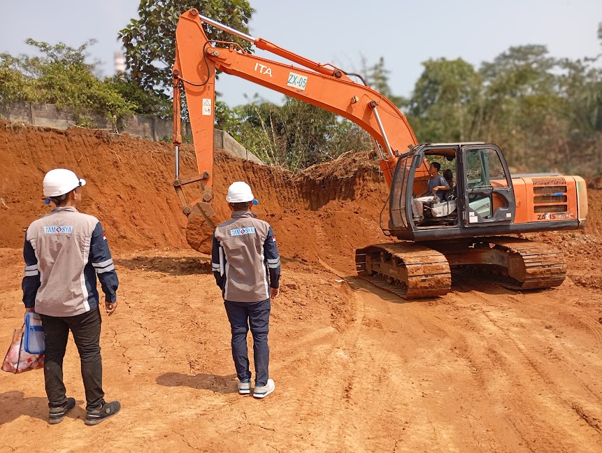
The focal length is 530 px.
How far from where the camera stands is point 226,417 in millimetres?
4129

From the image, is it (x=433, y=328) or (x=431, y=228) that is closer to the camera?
(x=433, y=328)

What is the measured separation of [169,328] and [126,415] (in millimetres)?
2182

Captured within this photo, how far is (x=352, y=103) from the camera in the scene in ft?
31.4

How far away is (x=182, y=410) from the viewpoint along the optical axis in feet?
14.0

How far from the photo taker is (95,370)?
4004 mm

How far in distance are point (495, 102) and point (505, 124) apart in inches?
54.6

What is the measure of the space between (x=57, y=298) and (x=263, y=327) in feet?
5.30

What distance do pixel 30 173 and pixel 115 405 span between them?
9.63 metres

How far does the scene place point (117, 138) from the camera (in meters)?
13.5

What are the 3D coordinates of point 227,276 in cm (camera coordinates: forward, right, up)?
(445, -61, -42)

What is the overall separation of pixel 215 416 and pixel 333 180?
1202 centimetres

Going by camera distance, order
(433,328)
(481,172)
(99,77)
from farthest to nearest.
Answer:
(99,77) → (481,172) → (433,328)

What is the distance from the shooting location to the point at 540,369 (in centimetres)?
539

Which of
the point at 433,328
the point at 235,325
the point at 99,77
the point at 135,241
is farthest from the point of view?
the point at 99,77

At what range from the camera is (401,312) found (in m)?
7.70

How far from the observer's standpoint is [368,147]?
1720cm

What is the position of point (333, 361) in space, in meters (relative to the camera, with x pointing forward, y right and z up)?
(5.50, 0.33, -1.39)

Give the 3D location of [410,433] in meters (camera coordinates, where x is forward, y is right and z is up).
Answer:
(4.02, 0.83, -1.56)

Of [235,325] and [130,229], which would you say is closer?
[235,325]

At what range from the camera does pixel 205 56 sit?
905cm

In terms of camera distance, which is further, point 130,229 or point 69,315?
point 130,229

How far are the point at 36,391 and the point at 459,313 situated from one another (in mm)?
5467
